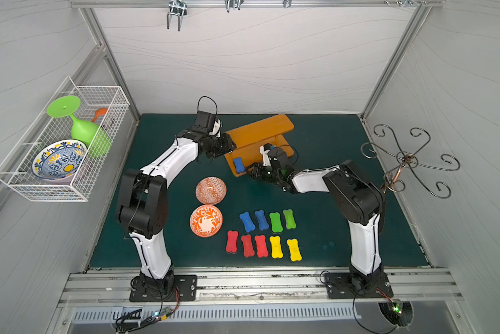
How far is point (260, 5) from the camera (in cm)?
80.7
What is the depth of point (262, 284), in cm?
76.8
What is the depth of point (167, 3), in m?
0.797
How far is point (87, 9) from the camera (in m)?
0.837
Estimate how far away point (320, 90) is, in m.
1.176
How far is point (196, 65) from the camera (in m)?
1.063
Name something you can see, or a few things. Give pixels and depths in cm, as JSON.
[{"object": "pink eraser", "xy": [231, 246], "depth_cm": 82.2}, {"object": "blue yellow ceramic bowl", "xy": [60, 160], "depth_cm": 63.9}, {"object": "small metal hook", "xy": [287, 1], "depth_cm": 79.2}, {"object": "white wire basket", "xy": [61, 158], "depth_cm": 64.0}, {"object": "orange utensil in basket", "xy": [98, 112], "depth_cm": 79.2}, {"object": "aluminium base rail", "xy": [416, 287], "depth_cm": 132.2}]
